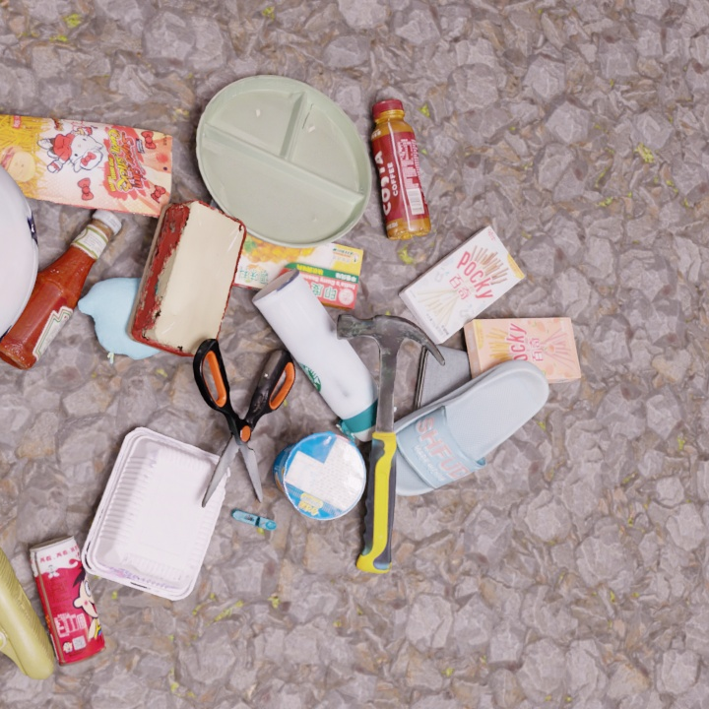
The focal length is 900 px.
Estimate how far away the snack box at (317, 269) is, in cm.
112.4
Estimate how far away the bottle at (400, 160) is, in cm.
115.9
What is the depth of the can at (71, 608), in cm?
99.9
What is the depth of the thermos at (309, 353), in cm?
109.3
